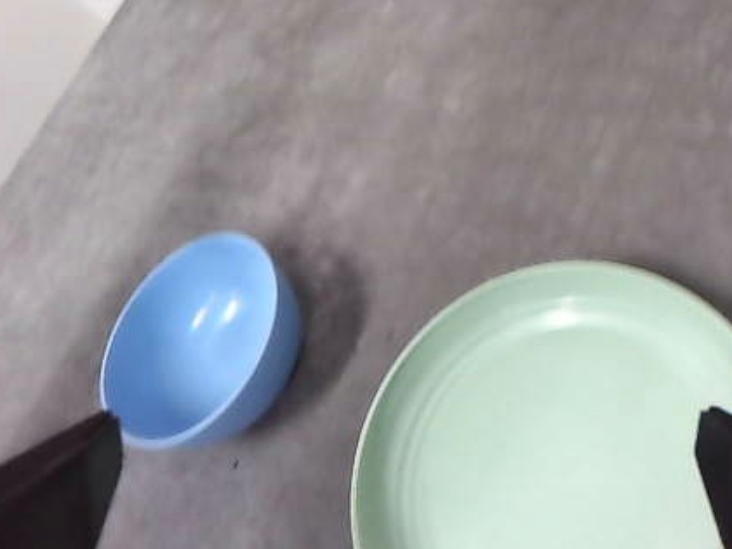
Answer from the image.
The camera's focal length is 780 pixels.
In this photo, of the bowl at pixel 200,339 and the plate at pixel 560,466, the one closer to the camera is the plate.
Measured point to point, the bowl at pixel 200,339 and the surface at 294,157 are 153 mm apart.
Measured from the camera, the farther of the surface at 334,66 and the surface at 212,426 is the surface at 334,66.
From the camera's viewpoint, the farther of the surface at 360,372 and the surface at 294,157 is the surface at 294,157.
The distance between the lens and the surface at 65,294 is 666 mm.
